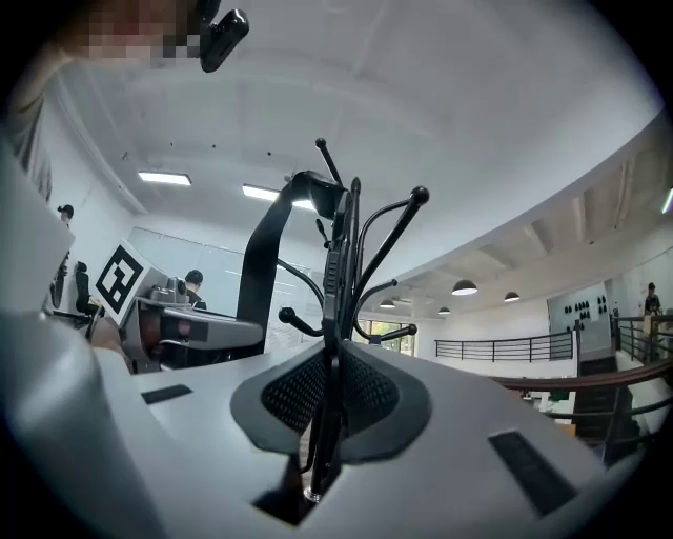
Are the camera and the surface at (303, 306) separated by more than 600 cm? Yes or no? no
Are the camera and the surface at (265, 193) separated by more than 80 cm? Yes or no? yes
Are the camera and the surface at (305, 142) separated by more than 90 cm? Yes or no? yes
